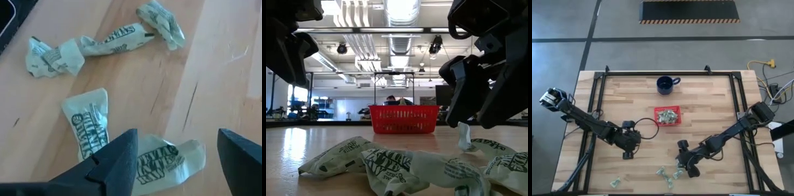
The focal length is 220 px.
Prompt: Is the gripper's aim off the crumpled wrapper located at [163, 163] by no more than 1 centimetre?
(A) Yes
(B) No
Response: B

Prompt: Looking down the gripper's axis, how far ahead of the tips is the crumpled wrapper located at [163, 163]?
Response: 0.8 centimetres

